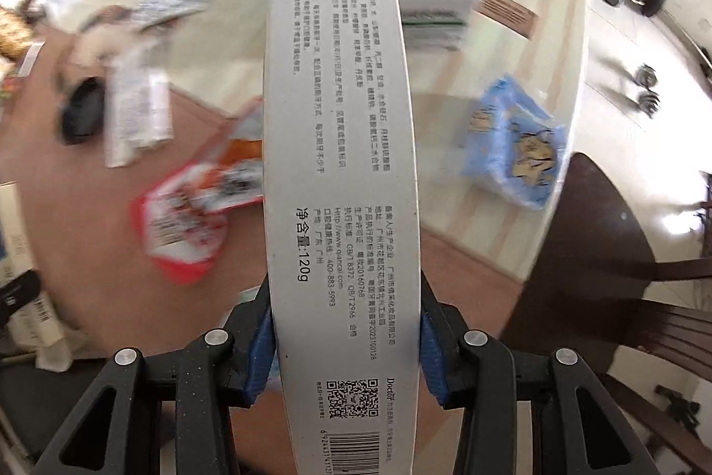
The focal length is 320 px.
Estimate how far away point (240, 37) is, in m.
0.260
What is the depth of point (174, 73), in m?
0.257
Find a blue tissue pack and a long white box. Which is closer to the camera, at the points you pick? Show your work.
Blue tissue pack: pixel (514, 142), depth ≈ 22.8 cm
Long white box: pixel (340, 149), depth ≈ 9.1 cm
Compare the depths: 9.1 < 22.8
Closer: long white box
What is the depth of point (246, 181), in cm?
22.8
